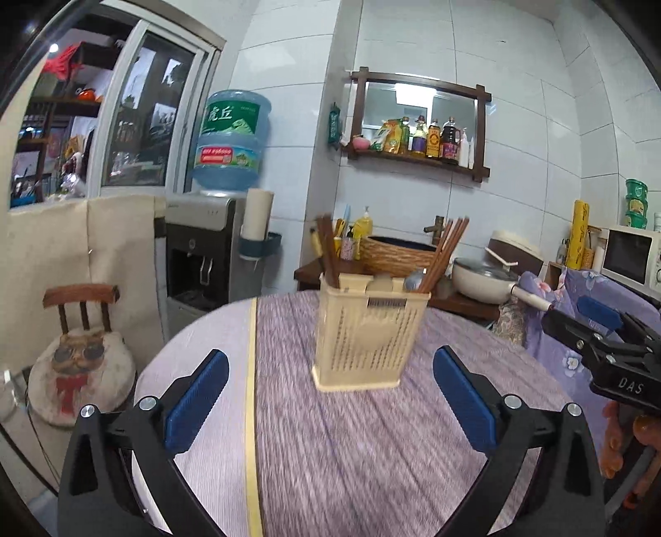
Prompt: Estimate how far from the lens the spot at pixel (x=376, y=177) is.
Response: 121.5 centimeters

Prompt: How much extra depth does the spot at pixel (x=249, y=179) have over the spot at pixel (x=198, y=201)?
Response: 12.2 centimeters

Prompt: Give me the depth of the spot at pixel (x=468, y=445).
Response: 23.5 centimeters

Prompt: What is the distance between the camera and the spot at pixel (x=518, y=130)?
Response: 92.3 centimeters

